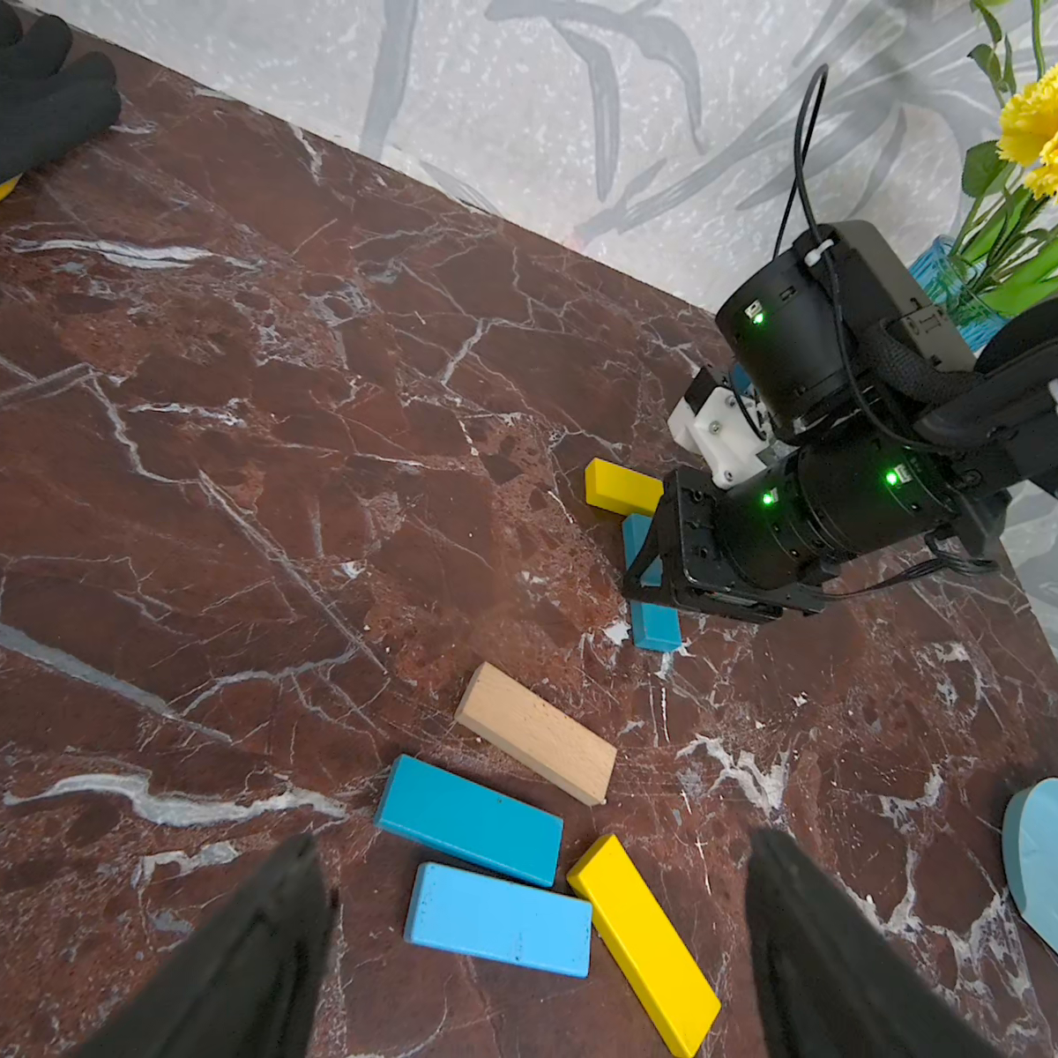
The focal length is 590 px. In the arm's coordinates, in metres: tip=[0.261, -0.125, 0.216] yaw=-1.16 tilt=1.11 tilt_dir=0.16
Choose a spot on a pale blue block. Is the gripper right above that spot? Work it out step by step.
Pale blue block: pixel (480, 916)
Where the gripper would land: (313, 914)
Gap right in the image: about 0.070 m
Gap up in the image: about 0.000 m
Image right, in the arm's axes = (cos(yaw), sin(yaw)) = (cos(-1.16), sin(-1.16)) = (0.399, -0.917)
Image up, in the arm's axes = (-sin(yaw), cos(yaw)) = (0.917, 0.399)
Move = gap right * image right + gap up * image up = 0.070 * (0.399, -0.917) + 0.000 * (0.917, 0.399) = (0.028, -0.064) m
New position = tip + move = (0.261, -0.125) + (0.028, -0.064) = (0.289, -0.189) m
Distance to move = sqrt(0.028^2 + (-0.064)^2) = 0.070 m
Lined up (within 0.02 m)? 0.070 >= 0.02, so no
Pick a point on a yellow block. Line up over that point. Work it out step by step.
Yellow block: pixel (628, 916)
Where the gripper would land: (313, 914)
Gap right in the image: about 0.149 m
Gap up in the image: about 0.001 m
Image right, in the arm's axes = (cos(yaw), sin(yaw)) = (cos(-1.16), sin(-1.16)) = (0.399, -0.917)
Image up, in the arm's axes = (-sin(yaw), cos(yaw)) = (0.917, 0.399)
Move = gap right * image right + gap up * image up = 0.149 * (0.399, -0.917) + 0.001 * (0.917, 0.399) = (0.060, -0.136) m
New position = tip + move = (0.261, -0.125) + (0.060, -0.136) = (0.321, -0.261) m
Distance to move = sqrt(0.060^2 + (-0.136)^2) = 0.149 m
Lined up before moving (within 0.02 m)? 0.149 >= 0.02, so no
